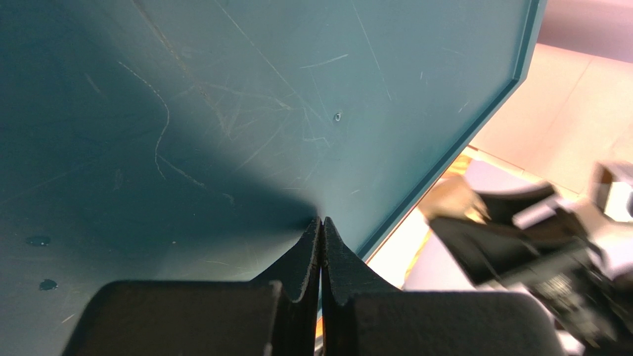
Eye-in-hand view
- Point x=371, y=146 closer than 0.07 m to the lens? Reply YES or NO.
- NO
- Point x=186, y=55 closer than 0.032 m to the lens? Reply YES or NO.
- NO
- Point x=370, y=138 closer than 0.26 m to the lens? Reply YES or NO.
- YES
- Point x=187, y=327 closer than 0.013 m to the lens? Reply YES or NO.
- NO
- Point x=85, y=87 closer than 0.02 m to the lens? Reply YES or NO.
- NO
